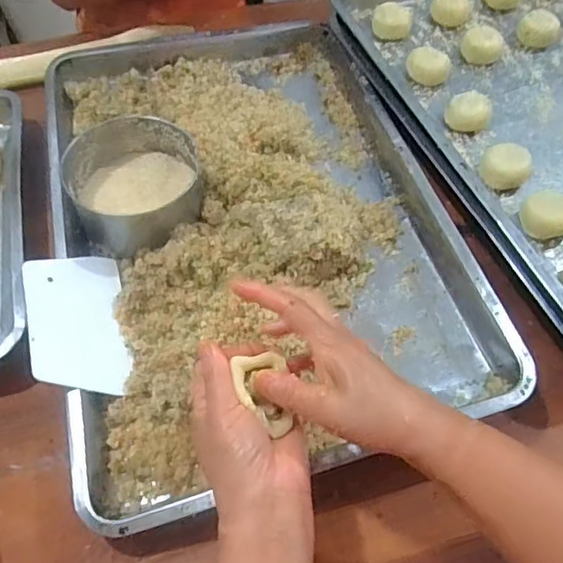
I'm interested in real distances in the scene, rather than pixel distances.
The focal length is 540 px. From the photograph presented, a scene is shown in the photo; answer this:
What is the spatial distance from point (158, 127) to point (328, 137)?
213 millimetres

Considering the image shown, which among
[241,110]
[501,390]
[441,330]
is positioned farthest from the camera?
[241,110]

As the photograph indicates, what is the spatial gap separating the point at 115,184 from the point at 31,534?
14.06 inches

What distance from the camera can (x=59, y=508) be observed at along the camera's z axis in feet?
1.532

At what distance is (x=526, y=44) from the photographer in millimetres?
717

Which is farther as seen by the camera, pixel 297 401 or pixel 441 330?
pixel 441 330

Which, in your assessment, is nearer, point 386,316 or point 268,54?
point 386,316

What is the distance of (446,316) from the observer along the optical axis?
0.528m

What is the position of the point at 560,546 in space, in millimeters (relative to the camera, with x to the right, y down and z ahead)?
(158, 149, 306)

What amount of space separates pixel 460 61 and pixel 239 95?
0.295m

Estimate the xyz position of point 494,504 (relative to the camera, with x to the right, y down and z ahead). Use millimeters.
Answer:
(125, 131, 318)

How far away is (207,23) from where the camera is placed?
2.869 ft

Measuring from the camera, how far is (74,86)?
2.272 ft

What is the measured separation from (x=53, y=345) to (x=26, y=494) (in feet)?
0.428

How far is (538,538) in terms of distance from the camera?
311 mm

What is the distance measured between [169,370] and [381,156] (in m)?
0.351

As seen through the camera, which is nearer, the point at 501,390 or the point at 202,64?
the point at 501,390

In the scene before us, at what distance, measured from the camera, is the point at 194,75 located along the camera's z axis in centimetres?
72.1

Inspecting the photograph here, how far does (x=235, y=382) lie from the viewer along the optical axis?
1.210ft

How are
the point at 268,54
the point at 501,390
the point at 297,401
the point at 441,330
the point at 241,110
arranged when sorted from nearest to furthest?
the point at 297,401 < the point at 501,390 < the point at 441,330 < the point at 241,110 < the point at 268,54

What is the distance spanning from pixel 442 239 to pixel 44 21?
1617 millimetres

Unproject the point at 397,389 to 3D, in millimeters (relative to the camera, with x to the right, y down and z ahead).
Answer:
(74, 68, 344)

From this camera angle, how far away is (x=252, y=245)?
1.887ft
